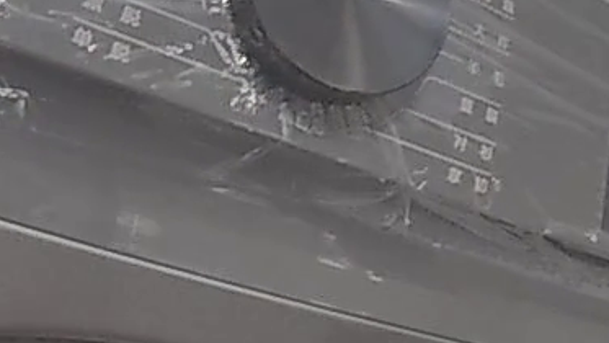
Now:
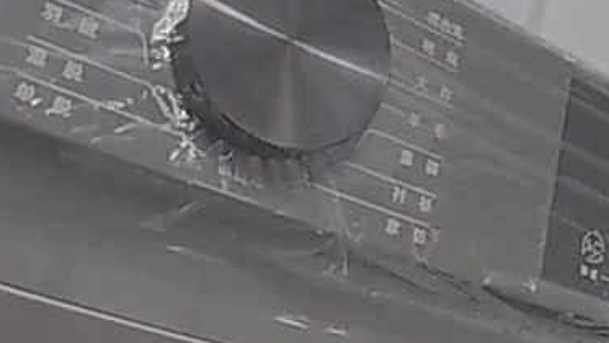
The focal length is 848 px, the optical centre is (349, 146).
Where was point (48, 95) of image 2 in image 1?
[106, 40]
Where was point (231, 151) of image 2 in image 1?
[291, 97]
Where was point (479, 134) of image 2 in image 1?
[537, 82]
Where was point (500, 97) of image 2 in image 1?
[556, 45]
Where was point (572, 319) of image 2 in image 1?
out of view
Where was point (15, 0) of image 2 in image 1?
out of view
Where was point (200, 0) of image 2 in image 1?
out of view
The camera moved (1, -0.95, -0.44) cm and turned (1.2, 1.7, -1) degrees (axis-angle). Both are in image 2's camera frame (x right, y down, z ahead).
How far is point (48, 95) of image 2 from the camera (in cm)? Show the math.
Same point in image 1: (106, 40)
Lens distortion: too large to triangulate
Depth: about 19.7 cm
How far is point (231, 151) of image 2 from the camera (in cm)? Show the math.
Same point in image 1: (291, 97)
Lens distortion: small
Without the rotation = (291, 97) rotated by (-1.2, -1.7, 1) degrees = (266, 113)
Shift in y = 113 - 151 = -38 px
Pixels from centre = 113 - 146 = -33 px
Depth = (focal length * move down - pixels from centre * move ahead) / shift = (848 * (-0.95) - (-33) * (-0.44)) / (-38) = (-805.6 - 14.52) / (-38) = -820.12 / (-38) = 21.6 cm
